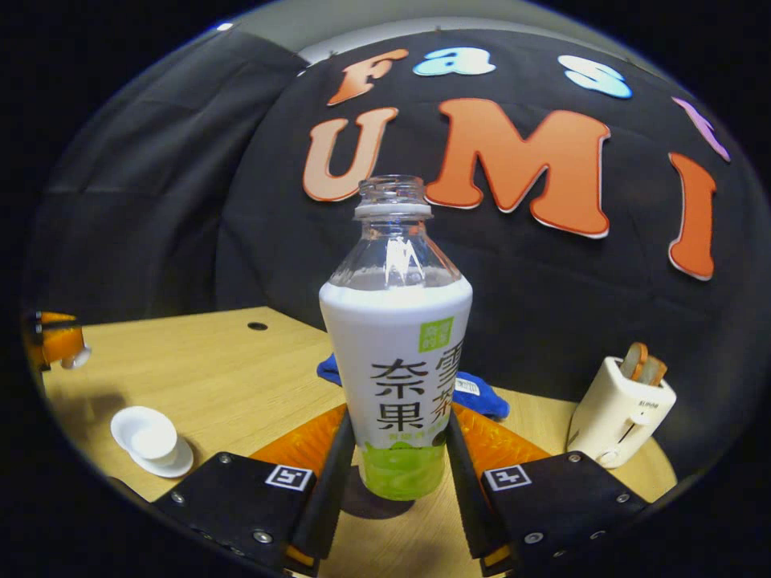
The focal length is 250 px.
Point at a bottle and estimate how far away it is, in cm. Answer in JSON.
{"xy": [393, 295], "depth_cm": 8.0}
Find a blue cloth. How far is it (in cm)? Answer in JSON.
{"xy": [487, 402], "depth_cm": 35.4}
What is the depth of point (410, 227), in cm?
9.2
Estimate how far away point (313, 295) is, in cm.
59.2
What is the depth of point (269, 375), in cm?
37.9
